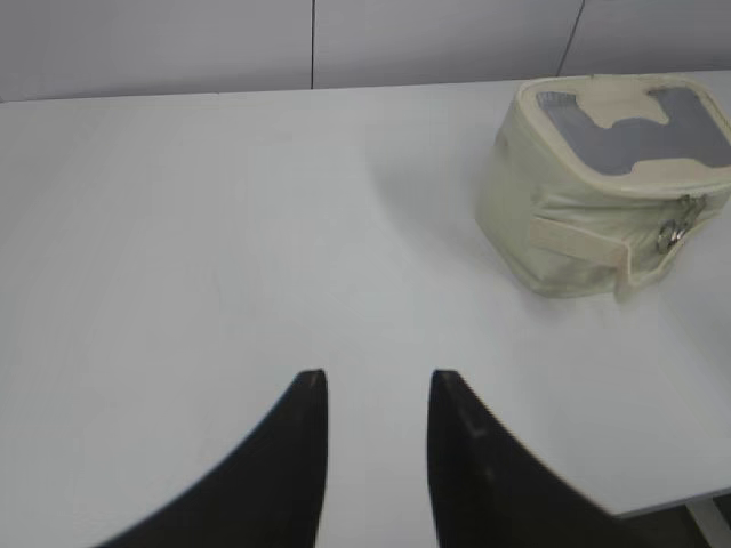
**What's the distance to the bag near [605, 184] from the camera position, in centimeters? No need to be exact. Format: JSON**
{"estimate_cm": 39}

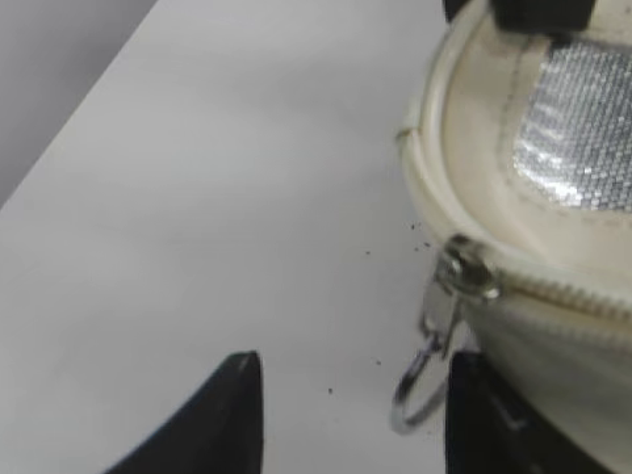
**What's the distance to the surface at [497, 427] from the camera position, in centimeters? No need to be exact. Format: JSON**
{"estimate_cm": 9}

